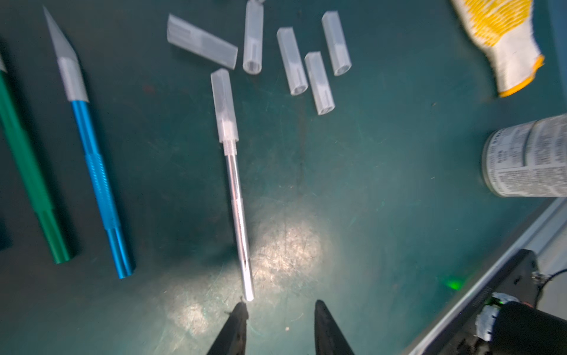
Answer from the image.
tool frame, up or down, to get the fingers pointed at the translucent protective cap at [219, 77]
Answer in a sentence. For pointing at the translucent protective cap at [219, 77], the required vertical shift in the gripper's own frame is up.
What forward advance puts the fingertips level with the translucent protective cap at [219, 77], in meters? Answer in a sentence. To be level with the translucent protective cap at [219, 77], the gripper must still advance 0.079 m.
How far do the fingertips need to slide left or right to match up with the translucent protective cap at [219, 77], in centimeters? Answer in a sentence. Compared with the fingertips, the translucent protective cap at [219, 77] sits off to the side by 3.9 cm left.
